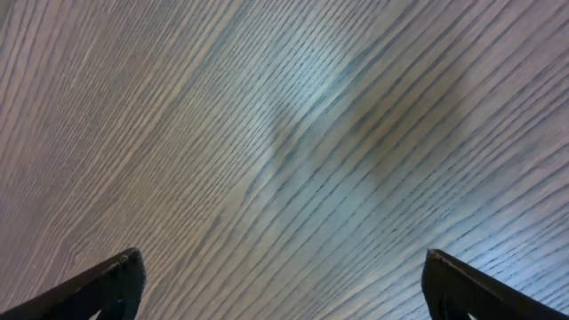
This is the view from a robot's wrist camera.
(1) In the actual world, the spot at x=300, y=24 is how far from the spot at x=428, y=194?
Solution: About 5.8 inches, straight-line.
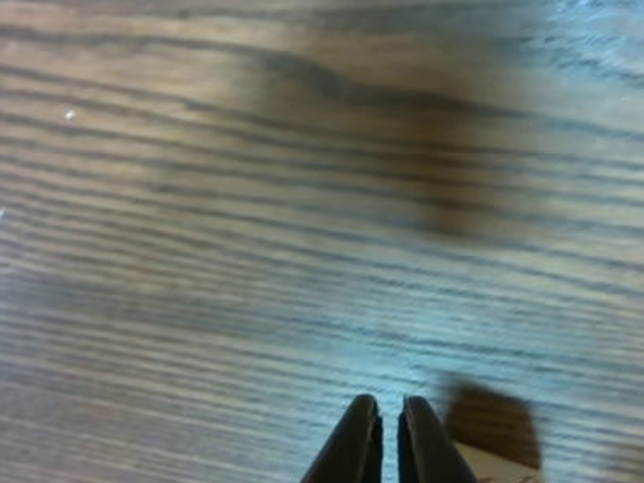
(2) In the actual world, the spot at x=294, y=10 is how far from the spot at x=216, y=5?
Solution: About 0.7 inches, straight-line.
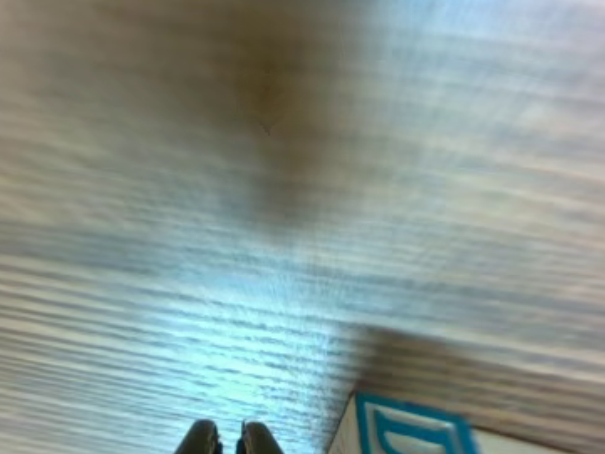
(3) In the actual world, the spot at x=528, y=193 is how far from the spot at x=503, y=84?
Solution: About 0.9 inches, straight-line.
